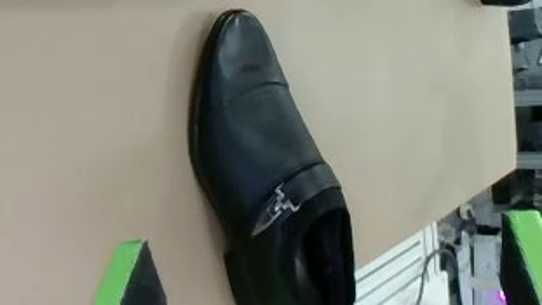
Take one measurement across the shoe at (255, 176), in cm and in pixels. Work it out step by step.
Actual span: about 9.9 cm
Opposite edges: (205, 193), (321, 156)
Span in pixels = sqrt((321 - 205)^2 + (193 - 156)^2) = 122 px
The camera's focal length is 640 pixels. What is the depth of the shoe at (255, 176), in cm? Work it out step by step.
Depth = focal length * actual span / span in pixels = 640 * 9.9 / 122 = 51.9 cm
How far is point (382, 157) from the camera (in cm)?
72.5
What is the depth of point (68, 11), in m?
0.420
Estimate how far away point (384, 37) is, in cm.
73.6
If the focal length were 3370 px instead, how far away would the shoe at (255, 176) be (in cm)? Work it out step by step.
Depth = focal length * actual span / span in pixels = 3370 * 9.9 / 122 = 273.5 cm
